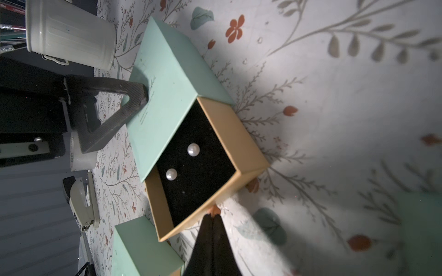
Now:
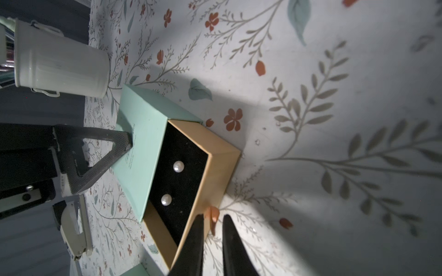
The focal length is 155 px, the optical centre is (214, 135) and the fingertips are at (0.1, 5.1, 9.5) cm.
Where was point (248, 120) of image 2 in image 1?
[250, 22]
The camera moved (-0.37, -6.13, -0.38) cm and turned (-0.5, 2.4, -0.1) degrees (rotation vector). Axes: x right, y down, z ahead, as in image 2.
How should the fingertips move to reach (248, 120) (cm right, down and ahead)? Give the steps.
In image 1: (250, 22)
Lens distortion: small
With the camera's turn undone = (250, 22) rotated by (0.5, -2.4, 0.1) degrees = (244, 21)
Shift in y = 21 − 120 = -99 px
Pixels from centre = 21 − 135 = -114 px
Depth = (focal length × move down − pixels from centre × move ahead) ÷ shift = (155 × (-6.13) − (-114) × (-0.38)) ÷ (-99) = (-950.15 − 43.32) ÷ (-99) = -993.47 ÷ (-99) = 10.0 cm
Right of the camera = (x − centre x) × depth ÷ focal length = (248 − 214) × 10.0 ÷ 155 = 2.2 cm
Down from the camera = (y − centre y) × depth ÷ focal length = (120 − 135) × 10.0 ÷ 155 = -1.0 cm
From the fingertips = (right, down, depth) − fingertips = (2.2, -1.0, 10.0) − (0.1, 5.1, 9.5) = (2.1, -6.1, 0.5) cm
Between the fingers? no
